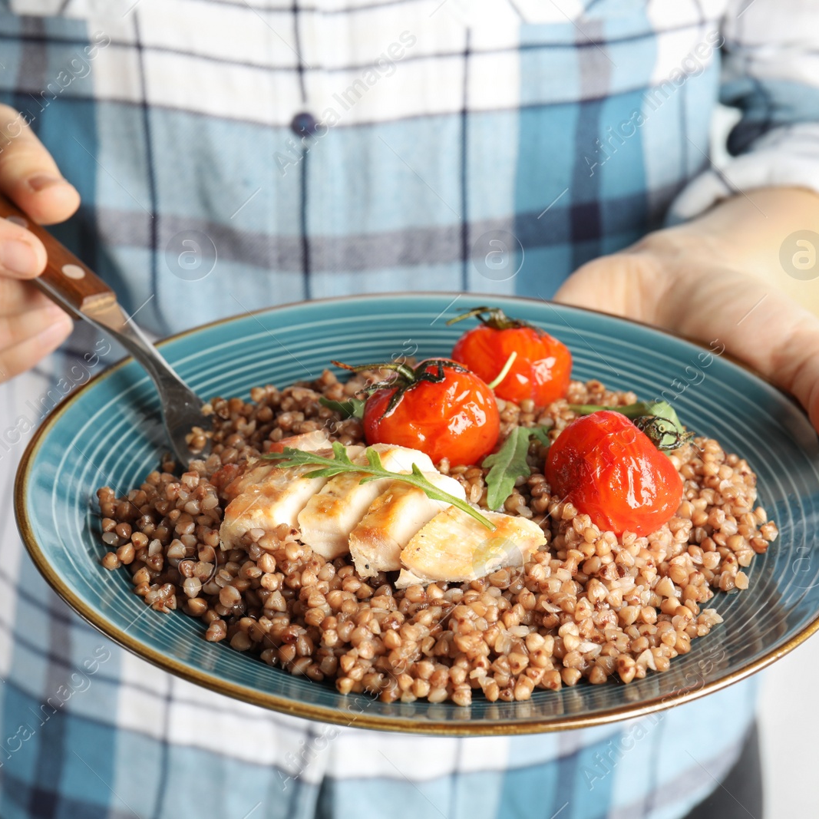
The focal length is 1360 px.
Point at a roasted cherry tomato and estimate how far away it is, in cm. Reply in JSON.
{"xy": [434, 411], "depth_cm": 42.6}
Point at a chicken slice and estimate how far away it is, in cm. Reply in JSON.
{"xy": [467, 546], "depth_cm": 38.5}
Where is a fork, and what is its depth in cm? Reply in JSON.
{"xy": [60, 263], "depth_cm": 46.9}
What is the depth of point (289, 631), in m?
0.376
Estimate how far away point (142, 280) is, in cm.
56.7
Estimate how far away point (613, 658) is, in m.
0.376
